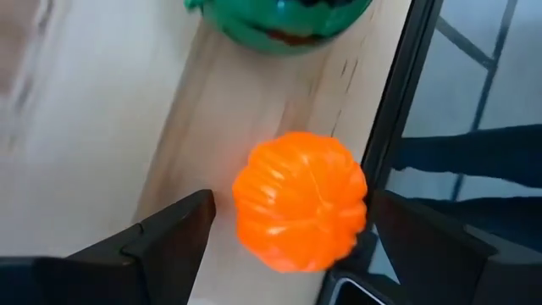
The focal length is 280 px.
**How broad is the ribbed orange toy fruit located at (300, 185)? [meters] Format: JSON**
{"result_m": 0.045}

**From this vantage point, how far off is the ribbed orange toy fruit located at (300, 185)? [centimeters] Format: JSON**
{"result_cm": 9.1}

